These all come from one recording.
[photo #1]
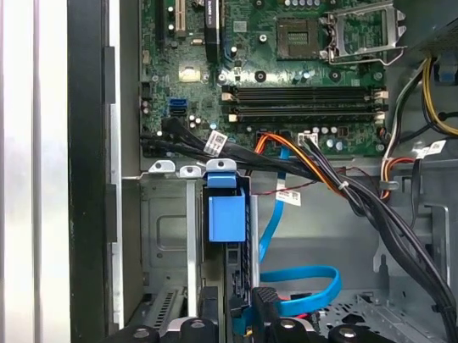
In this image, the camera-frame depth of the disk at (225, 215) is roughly 194 mm.
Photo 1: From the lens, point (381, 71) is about 341 mm away.
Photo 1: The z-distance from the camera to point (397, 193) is 307 mm.
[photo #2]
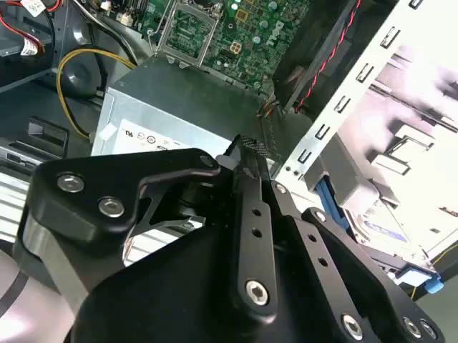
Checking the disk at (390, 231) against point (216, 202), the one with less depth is point (216, 202).
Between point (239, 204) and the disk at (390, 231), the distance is 292 mm.
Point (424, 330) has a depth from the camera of 77 mm.
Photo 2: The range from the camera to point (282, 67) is 264 mm.
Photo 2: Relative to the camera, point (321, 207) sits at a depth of 447 mm.
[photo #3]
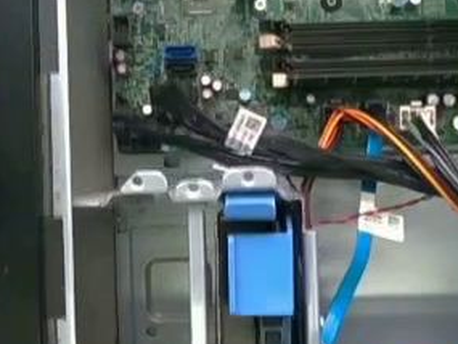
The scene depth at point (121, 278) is 368 mm.
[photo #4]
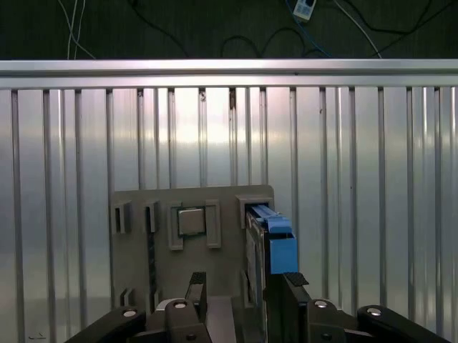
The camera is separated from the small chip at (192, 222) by 353 mm.
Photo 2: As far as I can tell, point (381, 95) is 336 mm from the camera.
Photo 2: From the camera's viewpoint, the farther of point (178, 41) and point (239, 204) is point (178, 41).
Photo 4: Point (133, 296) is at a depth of 358 mm.
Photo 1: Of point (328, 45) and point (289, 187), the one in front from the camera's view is point (289, 187).
